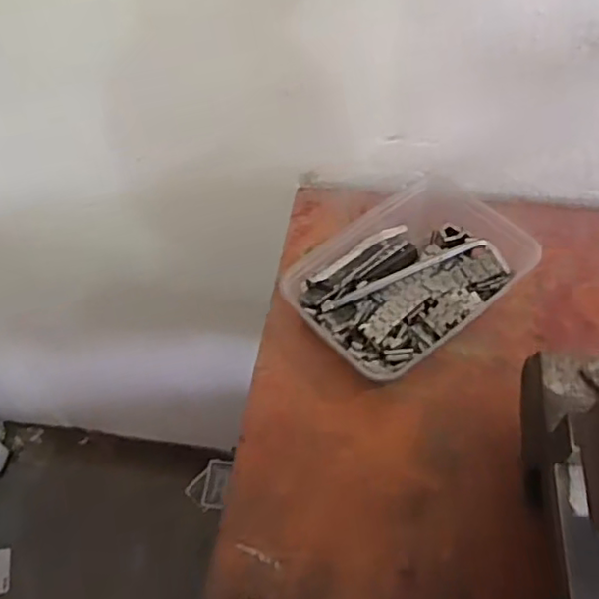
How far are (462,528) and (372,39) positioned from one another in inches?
13.14

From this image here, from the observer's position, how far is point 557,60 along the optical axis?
16.97 inches

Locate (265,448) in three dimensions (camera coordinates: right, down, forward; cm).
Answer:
(-2.2, 9.8, 40.4)

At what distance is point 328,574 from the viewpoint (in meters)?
0.362

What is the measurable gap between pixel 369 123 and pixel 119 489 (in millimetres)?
895

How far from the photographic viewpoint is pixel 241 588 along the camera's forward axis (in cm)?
35.5

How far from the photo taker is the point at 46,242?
78.2 centimetres

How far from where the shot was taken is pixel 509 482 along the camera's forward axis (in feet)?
1.247

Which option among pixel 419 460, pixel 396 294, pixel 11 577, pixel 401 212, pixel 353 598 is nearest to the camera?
pixel 353 598

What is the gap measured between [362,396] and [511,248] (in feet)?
0.538

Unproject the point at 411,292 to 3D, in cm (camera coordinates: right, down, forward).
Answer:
(8.0, -0.5, 44.0)

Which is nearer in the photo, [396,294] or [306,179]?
[396,294]

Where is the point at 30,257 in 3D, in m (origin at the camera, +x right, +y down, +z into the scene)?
(-0.358, -0.055, 0.817)

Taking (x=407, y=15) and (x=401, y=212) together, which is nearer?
(x=407, y=15)

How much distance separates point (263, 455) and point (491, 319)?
0.638 feet

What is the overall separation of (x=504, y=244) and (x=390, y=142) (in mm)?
125

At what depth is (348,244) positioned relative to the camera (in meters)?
0.467

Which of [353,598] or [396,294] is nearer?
[353,598]

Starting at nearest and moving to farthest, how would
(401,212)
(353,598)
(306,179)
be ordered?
(353,598)
(401,212)
(306,179)

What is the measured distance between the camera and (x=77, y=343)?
1007 millimetres

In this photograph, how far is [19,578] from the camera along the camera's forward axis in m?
1.057

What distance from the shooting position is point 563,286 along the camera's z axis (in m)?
0.469

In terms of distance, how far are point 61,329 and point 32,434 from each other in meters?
0.344
